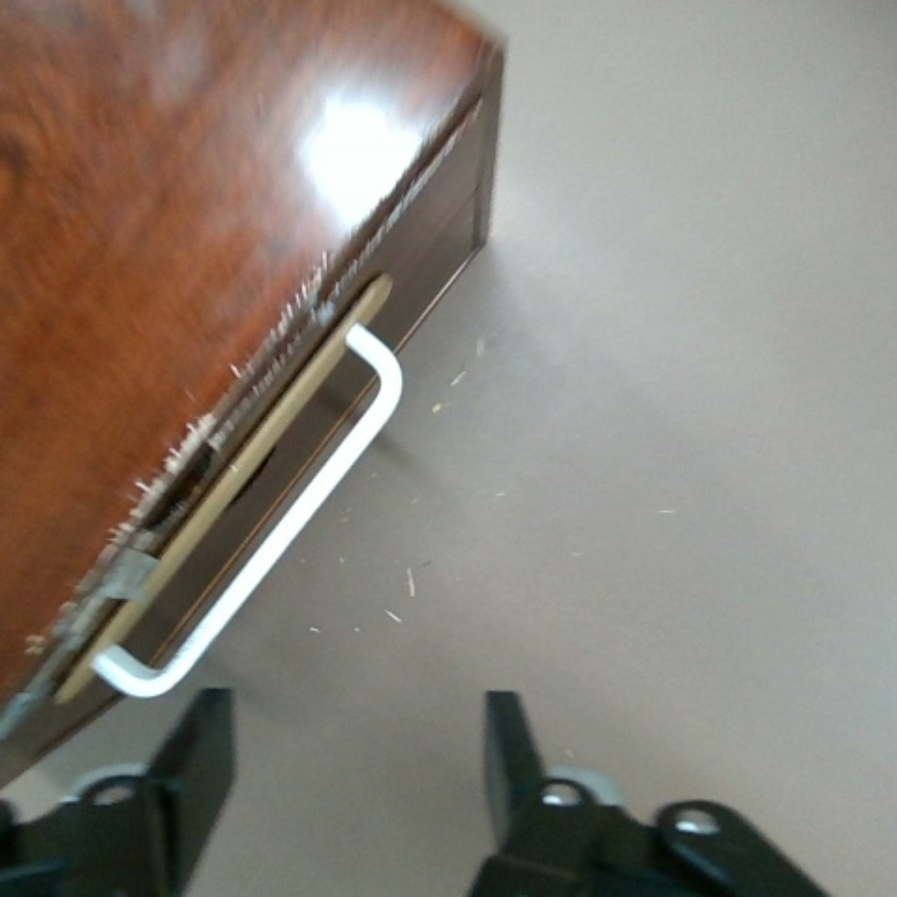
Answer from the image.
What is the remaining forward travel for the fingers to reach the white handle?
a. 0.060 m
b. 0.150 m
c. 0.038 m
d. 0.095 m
d.

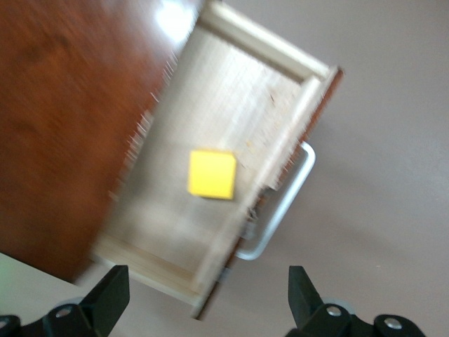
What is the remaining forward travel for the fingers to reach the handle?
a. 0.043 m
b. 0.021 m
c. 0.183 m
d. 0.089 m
c.

